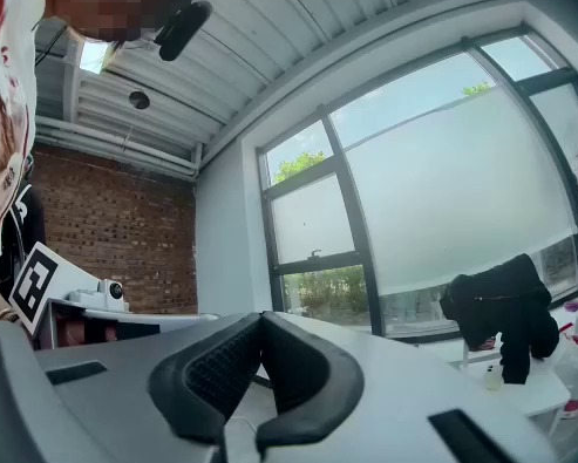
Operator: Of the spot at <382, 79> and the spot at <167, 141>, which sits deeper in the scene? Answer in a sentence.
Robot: Between the spot at <382, 79> and the spot at <167, 141>, the more distant from the lens is the spot at <167, 141>.
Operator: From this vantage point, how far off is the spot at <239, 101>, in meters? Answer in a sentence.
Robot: The spot at <239, 101> has a depth from the camera of 1.69m.
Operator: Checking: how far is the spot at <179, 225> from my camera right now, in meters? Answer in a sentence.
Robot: The image puts the spot at <179, 225> at a depth of 2.11m.
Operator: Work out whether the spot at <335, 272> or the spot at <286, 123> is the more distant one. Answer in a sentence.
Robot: Of the two, the spot at <335, 272> and the spot at <286, 123>, the farther is the spot at <286, 123>.
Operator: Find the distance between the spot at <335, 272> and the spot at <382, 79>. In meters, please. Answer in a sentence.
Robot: The distance separating the spot at <335, 272> and the spot at <382, 79> is roughly 1.89m.
